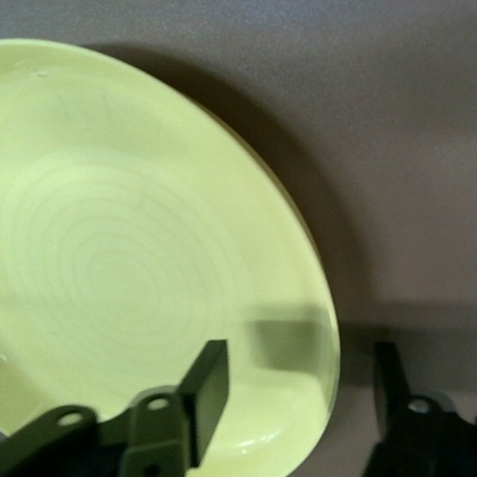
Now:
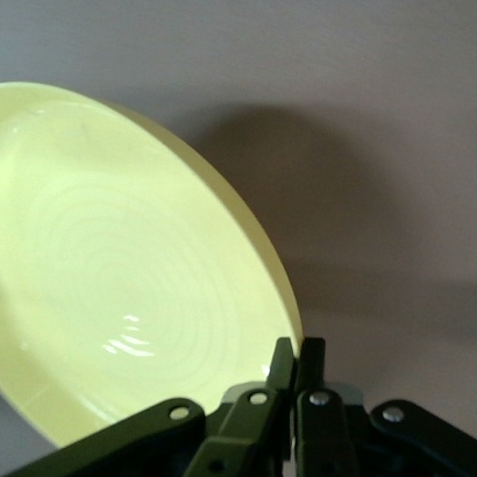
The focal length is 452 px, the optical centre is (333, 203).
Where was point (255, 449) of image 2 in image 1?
on the gripper
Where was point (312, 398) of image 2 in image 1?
on the gripper
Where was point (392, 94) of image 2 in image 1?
out of view
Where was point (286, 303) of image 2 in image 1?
moved
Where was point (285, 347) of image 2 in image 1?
on the gripper
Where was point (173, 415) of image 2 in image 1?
on the gripper
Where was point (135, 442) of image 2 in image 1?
on the gripper
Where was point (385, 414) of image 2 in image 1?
on the gripper
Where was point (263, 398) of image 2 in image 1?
on the gripper
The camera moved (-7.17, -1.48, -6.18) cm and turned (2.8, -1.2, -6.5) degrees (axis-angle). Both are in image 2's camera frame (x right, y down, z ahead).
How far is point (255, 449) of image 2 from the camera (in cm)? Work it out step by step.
Same point in image 1: it moves with the camera, so can't triangulate
Depth by eye ≈ 9.2 cm
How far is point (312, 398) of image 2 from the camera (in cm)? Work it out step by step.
Same point in image 1: it moves with the camera, so can't triangulate
Depth by eye ≈ 11.6 cm
